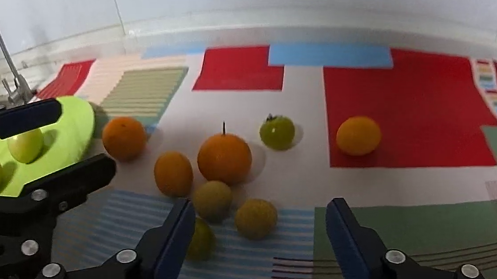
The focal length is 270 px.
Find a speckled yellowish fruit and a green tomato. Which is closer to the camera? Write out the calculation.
Speckled yellowish fruit: at (257, 217), depth ≈ 16.4 cm
Green tomato: at (277, 133), depth ≈ 21.9 cm
Comparison: 16.4 < 21.9
Closer: speckled yellowish fruit
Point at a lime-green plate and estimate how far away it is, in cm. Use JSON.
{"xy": [67, 139], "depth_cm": 25.0}
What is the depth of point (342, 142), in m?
0.213
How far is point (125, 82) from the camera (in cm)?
34.1
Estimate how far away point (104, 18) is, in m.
0.363
